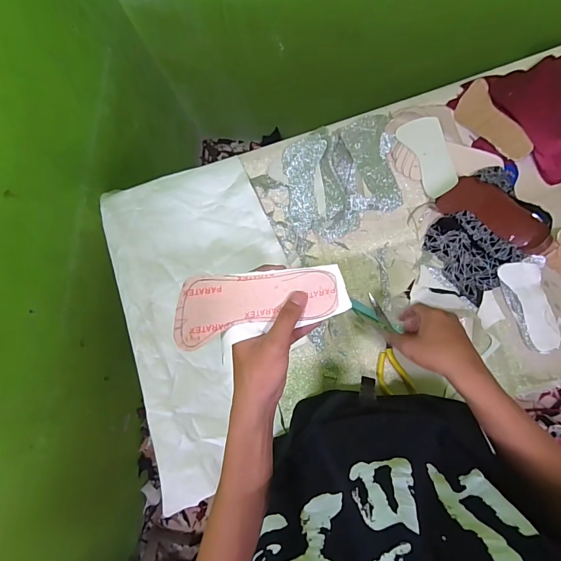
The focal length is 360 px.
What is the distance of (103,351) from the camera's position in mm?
1074

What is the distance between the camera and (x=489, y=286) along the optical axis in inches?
25.56

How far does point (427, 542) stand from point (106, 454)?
117.4 centimetres

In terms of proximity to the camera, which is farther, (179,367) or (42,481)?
(42,481)

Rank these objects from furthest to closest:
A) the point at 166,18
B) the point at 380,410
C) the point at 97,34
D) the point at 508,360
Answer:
the point at 166,18
the point at 97,34
the point at 508,360
the point at 380,410

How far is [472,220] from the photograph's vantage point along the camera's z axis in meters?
0.66

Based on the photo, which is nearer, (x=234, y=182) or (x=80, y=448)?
(x=234, y=182)

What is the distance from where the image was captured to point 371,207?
0.72m

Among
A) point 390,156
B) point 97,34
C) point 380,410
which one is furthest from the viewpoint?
point 97,34

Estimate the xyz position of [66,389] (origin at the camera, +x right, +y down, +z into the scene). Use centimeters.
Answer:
(-57.0, 30.0, 92.9)

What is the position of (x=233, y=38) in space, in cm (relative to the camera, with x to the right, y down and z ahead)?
(-13.8, -71.0, 117.4)

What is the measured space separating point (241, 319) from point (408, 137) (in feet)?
1.81

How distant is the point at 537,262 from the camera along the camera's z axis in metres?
0.64

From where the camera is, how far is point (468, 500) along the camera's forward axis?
0.27 m

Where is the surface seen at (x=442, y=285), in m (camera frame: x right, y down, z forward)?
(0.302, 0.015, 0.661)

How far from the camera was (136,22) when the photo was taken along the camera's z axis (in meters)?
1.09

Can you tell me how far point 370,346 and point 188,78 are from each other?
1112 mm

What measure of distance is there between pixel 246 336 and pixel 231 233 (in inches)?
16.84

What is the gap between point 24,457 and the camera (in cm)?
79.8

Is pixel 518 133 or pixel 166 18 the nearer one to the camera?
pixel 518 133

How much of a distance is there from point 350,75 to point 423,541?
1.41 metres

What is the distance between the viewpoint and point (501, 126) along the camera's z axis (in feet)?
2.23

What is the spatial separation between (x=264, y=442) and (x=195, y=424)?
1.238 ft
